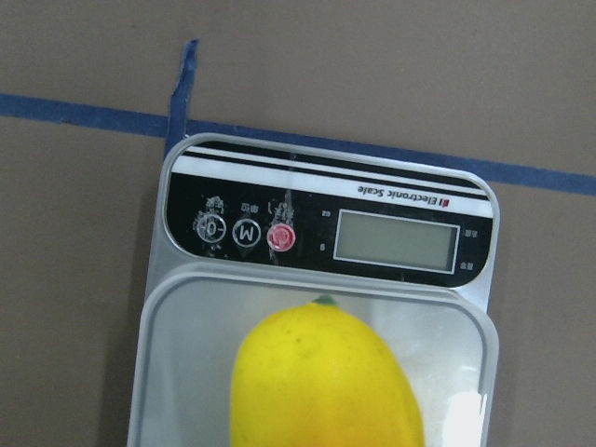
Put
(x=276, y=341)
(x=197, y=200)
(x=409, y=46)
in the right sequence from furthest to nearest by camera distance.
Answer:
(x=409, y=46) → (x=197, y=200) → (x=276, y=341)

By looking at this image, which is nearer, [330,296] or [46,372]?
[330,296]

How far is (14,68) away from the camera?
0.19 m

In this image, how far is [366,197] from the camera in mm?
185

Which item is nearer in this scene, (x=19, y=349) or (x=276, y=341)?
(x=276, y=341)

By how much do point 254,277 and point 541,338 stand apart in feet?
0.50

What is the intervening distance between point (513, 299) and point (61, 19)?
24.8cm

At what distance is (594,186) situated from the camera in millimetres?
216

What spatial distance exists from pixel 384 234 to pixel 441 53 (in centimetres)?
9.3

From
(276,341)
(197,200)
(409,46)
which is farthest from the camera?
(409,46)

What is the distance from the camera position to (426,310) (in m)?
0.17

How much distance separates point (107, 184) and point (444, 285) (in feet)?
0.51

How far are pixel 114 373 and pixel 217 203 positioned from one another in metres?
0.10

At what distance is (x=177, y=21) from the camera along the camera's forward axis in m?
0.19

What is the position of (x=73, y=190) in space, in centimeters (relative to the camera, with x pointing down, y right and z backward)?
(-1.6, -10.1, -19.3)

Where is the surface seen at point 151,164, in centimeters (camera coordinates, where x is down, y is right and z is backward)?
(-2.8, -6.6, -19.6)

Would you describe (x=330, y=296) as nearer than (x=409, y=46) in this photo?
Yes

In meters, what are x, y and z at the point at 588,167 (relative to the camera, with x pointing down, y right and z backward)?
(-0.029, 0.145, -0.216)

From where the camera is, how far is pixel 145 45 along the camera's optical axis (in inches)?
7.60

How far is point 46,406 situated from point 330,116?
18.7 cm

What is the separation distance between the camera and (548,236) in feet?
0.71

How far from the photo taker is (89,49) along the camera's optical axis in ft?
0.63

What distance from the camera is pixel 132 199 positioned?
7.71 inches
